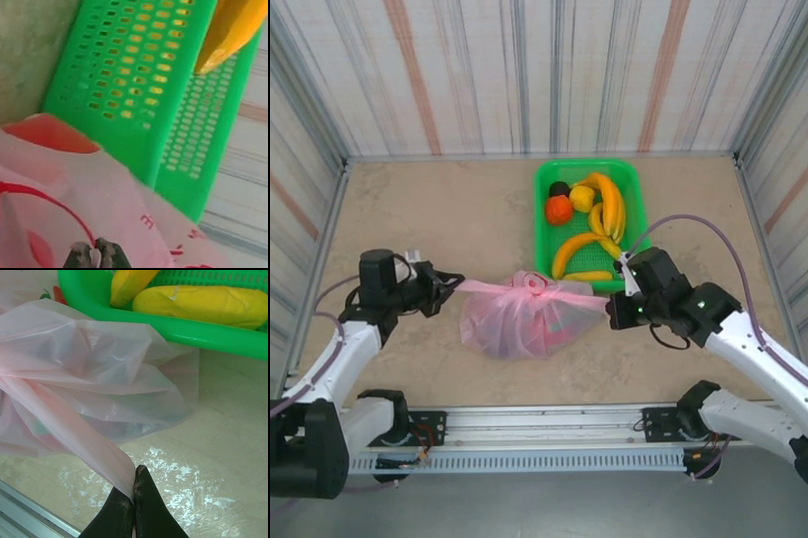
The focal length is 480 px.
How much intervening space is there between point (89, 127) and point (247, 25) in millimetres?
217

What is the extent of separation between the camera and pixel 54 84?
31.8cm

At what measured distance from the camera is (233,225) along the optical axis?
855 mm

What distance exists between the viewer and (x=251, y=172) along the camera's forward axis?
0.865 metres

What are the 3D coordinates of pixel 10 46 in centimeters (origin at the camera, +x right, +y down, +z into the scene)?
(-7.2, -5.1, 27.1)

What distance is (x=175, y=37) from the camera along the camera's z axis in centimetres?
27.8

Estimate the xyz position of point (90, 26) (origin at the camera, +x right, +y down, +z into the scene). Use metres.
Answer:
(-0.030, -0.072, 0.317)

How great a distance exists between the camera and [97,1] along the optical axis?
0.319 m

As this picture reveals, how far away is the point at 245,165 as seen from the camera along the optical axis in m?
0.870

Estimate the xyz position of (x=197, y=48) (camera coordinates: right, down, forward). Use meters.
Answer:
(0.035, -0.048, 0.270)

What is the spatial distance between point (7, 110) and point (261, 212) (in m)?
0.649

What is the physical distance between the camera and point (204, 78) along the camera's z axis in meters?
0.513

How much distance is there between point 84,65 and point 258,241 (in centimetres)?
62.5

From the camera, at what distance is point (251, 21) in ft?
1.446

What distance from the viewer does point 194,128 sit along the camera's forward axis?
0.507 m

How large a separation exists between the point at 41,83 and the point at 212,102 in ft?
0.784
